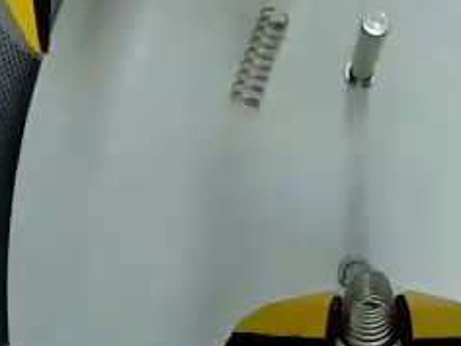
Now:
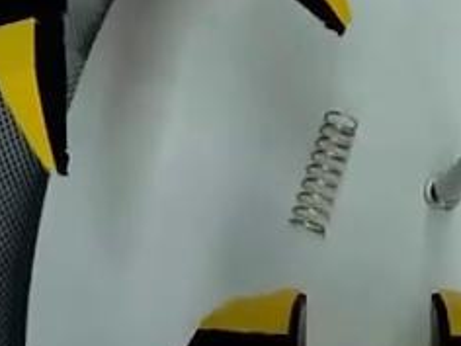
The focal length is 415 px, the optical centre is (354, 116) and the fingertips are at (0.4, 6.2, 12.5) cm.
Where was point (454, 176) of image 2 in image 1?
[363, 52]
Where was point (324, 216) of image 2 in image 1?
[258, 91]
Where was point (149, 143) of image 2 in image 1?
[120, 45]
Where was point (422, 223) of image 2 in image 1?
[342, 98]
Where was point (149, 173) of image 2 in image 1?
[119, 68]
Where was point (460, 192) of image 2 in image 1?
[371, 68]
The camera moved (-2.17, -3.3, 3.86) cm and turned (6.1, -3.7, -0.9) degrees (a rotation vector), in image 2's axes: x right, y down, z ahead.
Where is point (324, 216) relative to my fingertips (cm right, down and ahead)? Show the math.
Same point in image 1: (258, 91)
Lens distortion: small
Without the rotation = (258, 91) rotated by (-6.1, 3.7, 0.9) degrees = (286, 134)
Shift in y = 134 − 216 = -82 px
Pixels from centre = 134 − 116 = 18 px
Depth = (focal length × move down − pixels from centre × move ahead) ÷ shift = (415 × (-3.3) − 18 × 3.86) ÷ (-82) = (-1369.5 − 69.48) ÷ (-82) = -1438.98 ÷ (-82) = 17.5 cm
Right of the camera = (x − centre x) × depth ÷ focal length = (324 − 354) × 17.5 ÷ 415 = -1.3 cm
Down from the camera = (y − centre y) × depth ÷ focal length = (216 − 116) × 17.5 ÷ 415 = 4.2 cm
From the fingertips = (right, down, depth) − fingertips = (-1.3, 4.2, 17.5) − (0.4, 6.2, 12.5) = (-1.7, -2.0, 5.0) cm
Would the fingertips close on that exact spot? no
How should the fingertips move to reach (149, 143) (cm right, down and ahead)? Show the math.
Same point in image 1: (120, 45)
Lens distortion: too large to triangulate
Depth ≈ 18.3 cm
Right of the camera ≈ -9.9 cm
Down from the camera ≈ 1.3 cm
From the fingertips = (right, down, depth) − fingertips = (-9.9, 1.3, 18.3) − (0.4, 6.2, 12.5) = (-10.3, -4.9, 5.8) cm
Would the fingertips close on that exact spot? no
